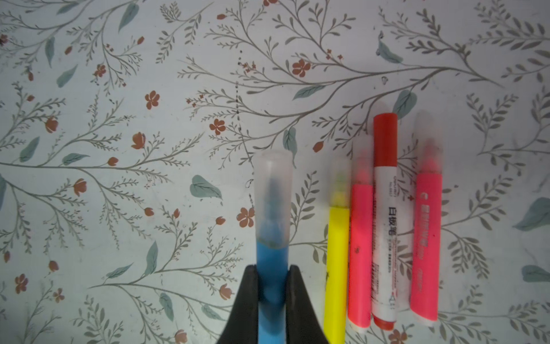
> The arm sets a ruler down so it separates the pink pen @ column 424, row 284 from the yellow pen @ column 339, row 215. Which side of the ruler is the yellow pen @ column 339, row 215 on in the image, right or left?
left
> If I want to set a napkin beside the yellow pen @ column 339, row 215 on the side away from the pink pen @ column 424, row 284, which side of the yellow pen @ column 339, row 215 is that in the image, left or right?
left
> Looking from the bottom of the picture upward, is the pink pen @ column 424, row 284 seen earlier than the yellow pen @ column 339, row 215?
yes
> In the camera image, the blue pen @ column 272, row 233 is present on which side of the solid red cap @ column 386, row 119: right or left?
left
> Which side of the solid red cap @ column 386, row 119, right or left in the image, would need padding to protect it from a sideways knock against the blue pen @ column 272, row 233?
left
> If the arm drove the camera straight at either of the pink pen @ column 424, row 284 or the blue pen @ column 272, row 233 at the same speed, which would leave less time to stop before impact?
the blue pen
